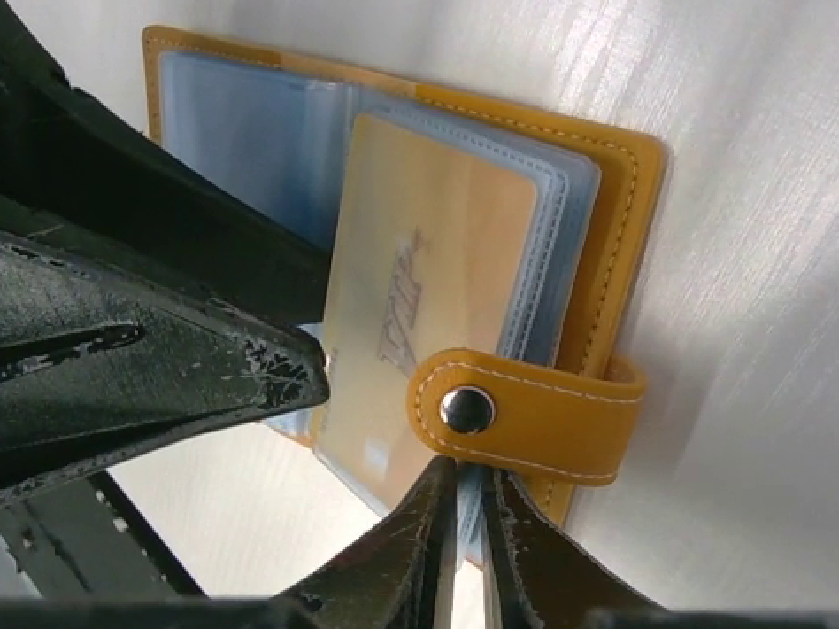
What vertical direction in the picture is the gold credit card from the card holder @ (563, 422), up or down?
Up.
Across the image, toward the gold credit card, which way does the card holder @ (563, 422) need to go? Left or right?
Left.
